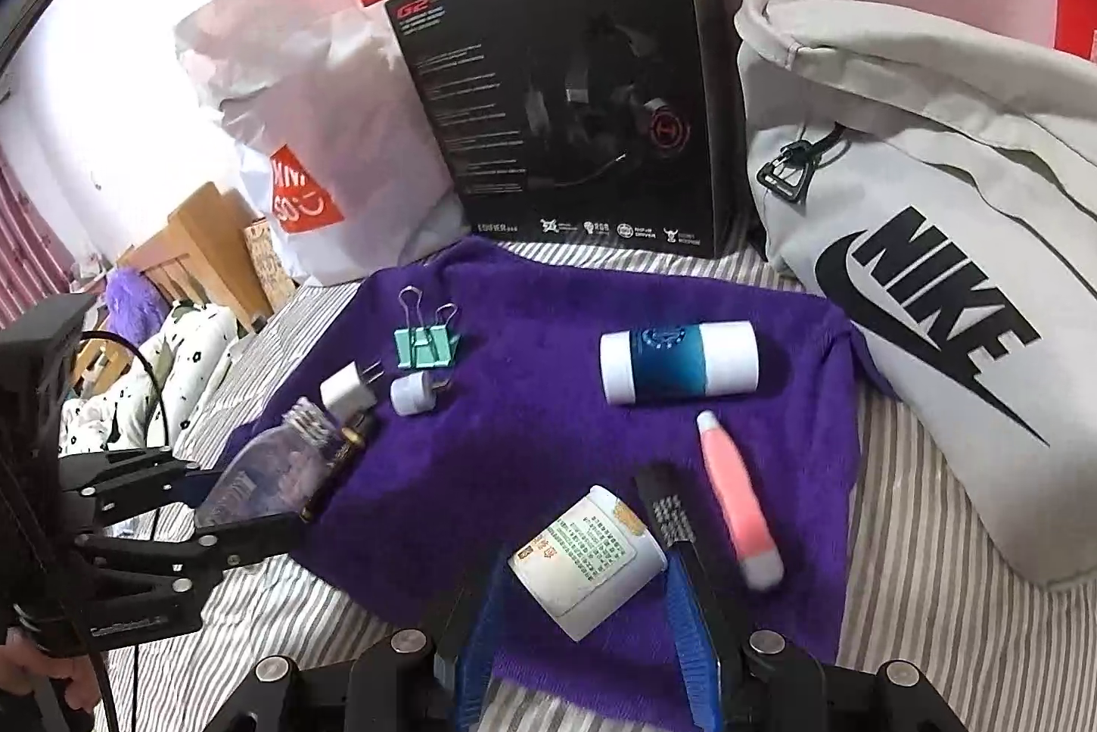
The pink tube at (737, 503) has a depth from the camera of 187 millimeters.
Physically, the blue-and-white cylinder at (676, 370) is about 76 millimeters in length.
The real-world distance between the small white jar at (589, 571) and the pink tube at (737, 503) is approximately 102 millimeters.
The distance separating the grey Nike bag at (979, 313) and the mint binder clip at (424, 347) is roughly 300 millimeters.
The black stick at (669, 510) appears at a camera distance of 191 millimeters.
